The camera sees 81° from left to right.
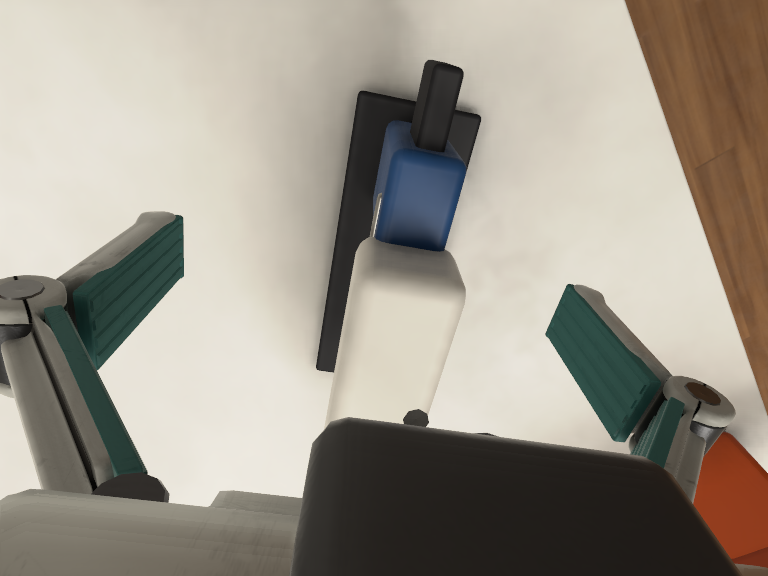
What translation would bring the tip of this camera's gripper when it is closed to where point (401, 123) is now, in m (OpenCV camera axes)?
(0.012, -0.092, 0.089)

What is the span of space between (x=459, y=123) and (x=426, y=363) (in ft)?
0.490

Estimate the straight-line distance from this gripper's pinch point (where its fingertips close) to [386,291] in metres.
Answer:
0.021

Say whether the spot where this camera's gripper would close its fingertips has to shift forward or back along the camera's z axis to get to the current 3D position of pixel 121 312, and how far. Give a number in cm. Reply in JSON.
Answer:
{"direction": "back", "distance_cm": 4.7}

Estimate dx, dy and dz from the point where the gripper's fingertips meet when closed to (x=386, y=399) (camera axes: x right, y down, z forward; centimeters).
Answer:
(0.3, 5.9, 5.0)

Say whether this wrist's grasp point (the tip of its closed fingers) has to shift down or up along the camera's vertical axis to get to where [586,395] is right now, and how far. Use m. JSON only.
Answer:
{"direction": "down", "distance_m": 0.040}

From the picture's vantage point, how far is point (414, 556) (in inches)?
1.07

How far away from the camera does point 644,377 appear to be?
0.127m

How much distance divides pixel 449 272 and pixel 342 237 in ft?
0.394

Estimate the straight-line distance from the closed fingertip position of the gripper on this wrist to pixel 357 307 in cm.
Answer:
3.1

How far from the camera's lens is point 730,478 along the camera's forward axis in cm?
37.8

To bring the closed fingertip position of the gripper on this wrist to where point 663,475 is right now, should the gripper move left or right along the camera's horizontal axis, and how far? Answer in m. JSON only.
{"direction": "right", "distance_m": 0.025}

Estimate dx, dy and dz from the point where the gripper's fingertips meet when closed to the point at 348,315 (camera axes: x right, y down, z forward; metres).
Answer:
(-0.014, 0.016, 0.035)

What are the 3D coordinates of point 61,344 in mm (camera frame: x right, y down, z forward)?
(-66, 12, 92)

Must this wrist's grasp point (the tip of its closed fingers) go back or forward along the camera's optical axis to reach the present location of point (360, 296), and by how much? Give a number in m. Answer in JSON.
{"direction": "forward", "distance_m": 0.023}

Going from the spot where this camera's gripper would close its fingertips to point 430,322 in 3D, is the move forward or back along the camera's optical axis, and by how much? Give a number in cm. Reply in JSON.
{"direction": "forward", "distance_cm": 2.8}

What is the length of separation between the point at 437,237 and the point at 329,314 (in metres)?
0.142

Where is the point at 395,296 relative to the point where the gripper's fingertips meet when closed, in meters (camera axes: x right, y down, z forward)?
(0.007, 0.007, 0.021)

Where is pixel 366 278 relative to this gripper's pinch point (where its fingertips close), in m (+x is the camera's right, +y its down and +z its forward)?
(-0.005, 0.000, 0.020)

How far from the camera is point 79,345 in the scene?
9.2 centimetres
